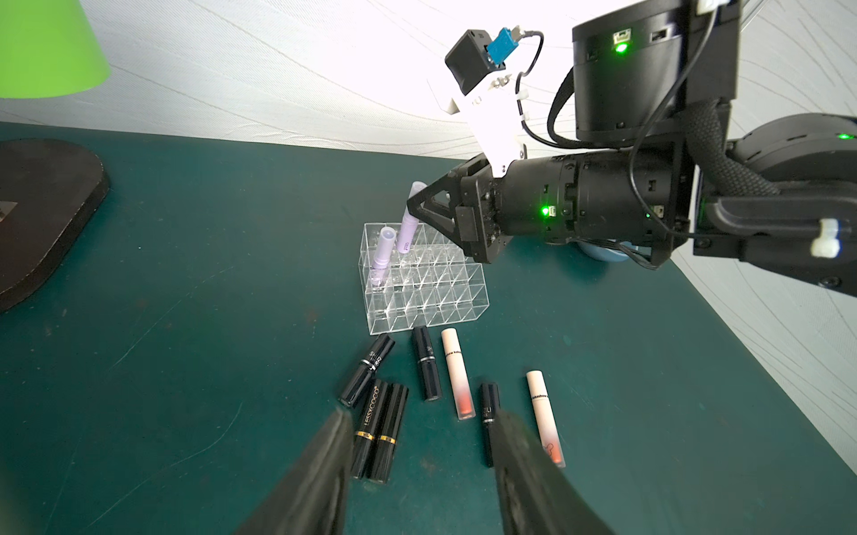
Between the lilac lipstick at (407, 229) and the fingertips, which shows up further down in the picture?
The fingertips
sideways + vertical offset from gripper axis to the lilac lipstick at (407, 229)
Left: 1.5 cm, down: 2.0 cm
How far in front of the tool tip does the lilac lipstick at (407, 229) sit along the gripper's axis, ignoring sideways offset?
21.3 cm
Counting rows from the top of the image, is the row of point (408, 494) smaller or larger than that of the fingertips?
Larger
